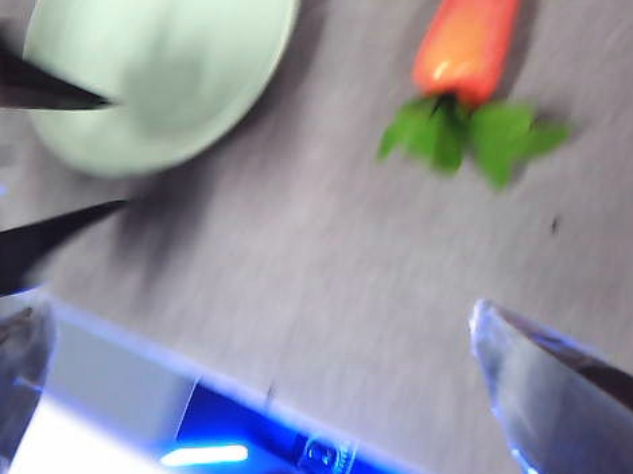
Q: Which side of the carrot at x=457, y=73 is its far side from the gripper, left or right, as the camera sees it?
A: right
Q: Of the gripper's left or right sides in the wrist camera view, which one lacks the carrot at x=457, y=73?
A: left
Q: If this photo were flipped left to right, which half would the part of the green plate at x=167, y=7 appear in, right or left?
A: right
